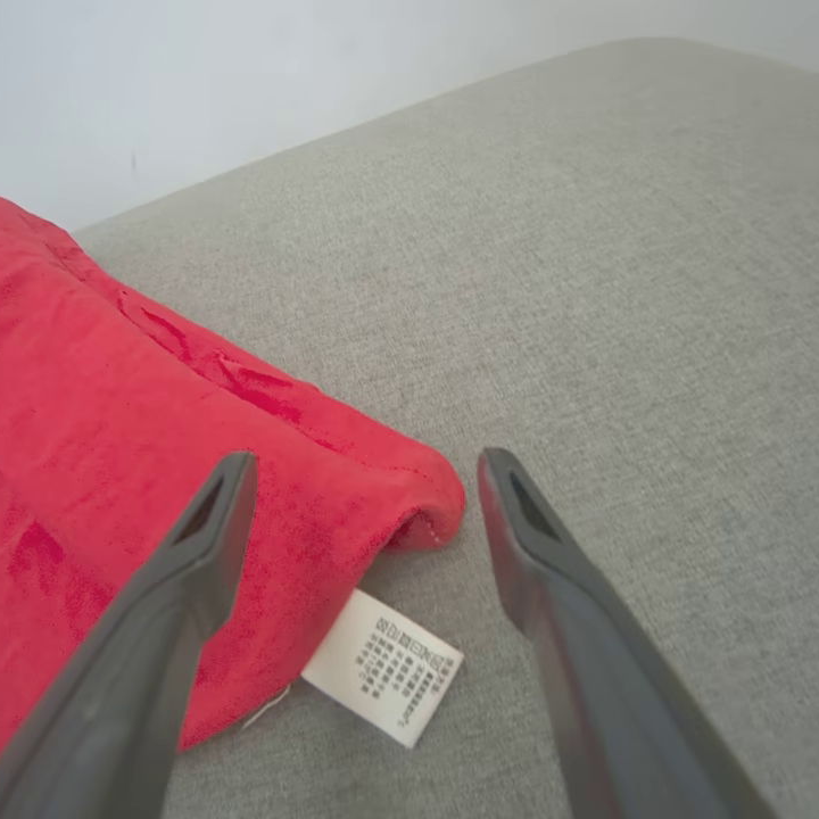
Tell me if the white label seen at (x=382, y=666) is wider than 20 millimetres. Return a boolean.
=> true
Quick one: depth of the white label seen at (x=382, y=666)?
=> 0.137 metres
